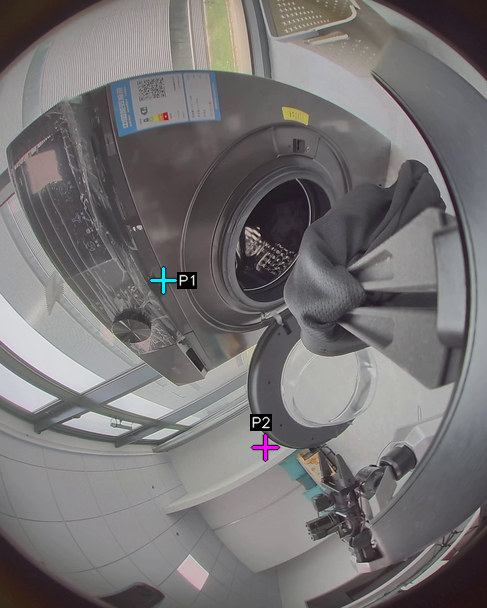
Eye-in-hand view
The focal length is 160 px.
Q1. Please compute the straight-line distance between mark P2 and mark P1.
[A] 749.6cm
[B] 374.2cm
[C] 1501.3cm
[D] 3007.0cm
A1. B

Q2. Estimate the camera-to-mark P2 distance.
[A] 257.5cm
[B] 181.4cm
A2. A

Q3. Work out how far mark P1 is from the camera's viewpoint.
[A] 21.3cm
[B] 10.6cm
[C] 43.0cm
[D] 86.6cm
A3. A

